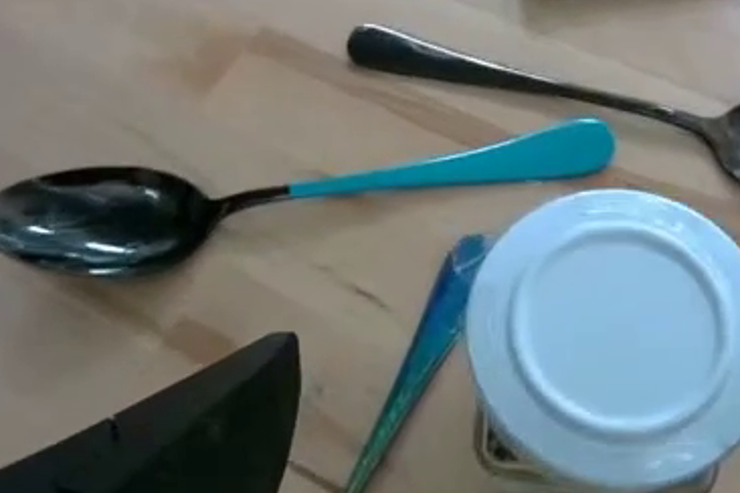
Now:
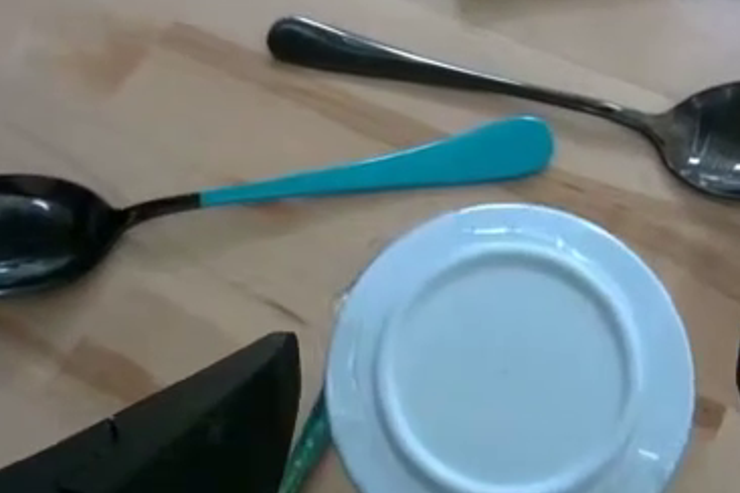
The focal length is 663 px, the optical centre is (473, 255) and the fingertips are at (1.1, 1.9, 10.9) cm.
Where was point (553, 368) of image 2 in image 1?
[658, 328]
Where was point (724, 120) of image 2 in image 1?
out of view
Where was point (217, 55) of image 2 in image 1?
[301, 60]
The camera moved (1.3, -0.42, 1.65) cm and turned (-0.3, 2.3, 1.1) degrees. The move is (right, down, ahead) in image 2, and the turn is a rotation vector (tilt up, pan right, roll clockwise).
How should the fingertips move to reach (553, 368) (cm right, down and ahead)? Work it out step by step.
Same point in image 1: (658, 328)
Lens distortion: small
With the camera's turn undone = (658, 328) rotated by (0.3, -2.3, -1.1) degrees = (631, 320)
Disparity in x = 631 − 553 = 78 px
Pixels from centre = 631 − 473 = 158 px
Depth = (focal length × move right − pixels from centre × move ahead) ÷ disparity = (663 × 1.3 − 158 × 1.65) ÷ 78 = (861.9 − 260.7) ÷ 78 = 601.2 ÷ 78 = 7.7 cm
Right of the camera = (x − centre x) × depth ÷ focal length = (553 − 473) × 7.7 ÷ 663 = 0.9 cm
Down from the camera = (y − centre y) × depth ÷ focal length = (368 − 255) × 7.7 ÷ 663 = 1.3 cm
From the fingertips = (right, down, depth) − fingertips = (0.9, 1.3, 7.7) − (1.1, 1.9, 10.9) = (-0.2, -0.6, -3.2) cm
Between the fingers? maybe
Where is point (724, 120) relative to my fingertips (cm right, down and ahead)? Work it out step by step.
Same point in image 1: out of view, so can't triangulate
Estimated depth ≈ 19.5 cm
Right of the camera = (x − centre x) × depth ÷ focal length = (724 − 473) × 19.5 ÷ 663 = 7.4 cm
Down from the camera = (y − centre y) × depth ÷ focal length = (120 − 255) × 19.5 ÷ 663 = -4.0 cm
From the fingertips = (right, down, depth) − fingertips = (7.4, -4.0, 19.5) − (1.1, 1.9, 10.9) = (6.3, -5.9, 8.6) cm
Between the fingers? no
